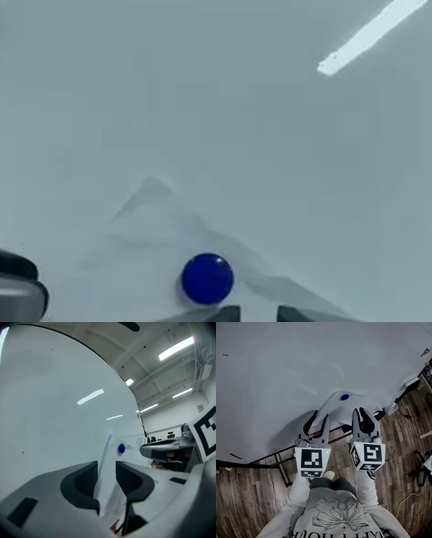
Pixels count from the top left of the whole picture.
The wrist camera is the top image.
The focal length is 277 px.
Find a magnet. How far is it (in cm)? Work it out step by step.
Position in the image: (207, 280)
Edge pixels: (178, 280), (233, 280)
Apparent span = 233 − 178 = 55 px
Physical span ≈ 3.2 cm
Depth = focal length × physical span / apparent span = 277 × 3.2 / 55 = 16.1 cm
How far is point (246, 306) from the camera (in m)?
0.154
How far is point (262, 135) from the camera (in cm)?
19.2
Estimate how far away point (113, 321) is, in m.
0.145
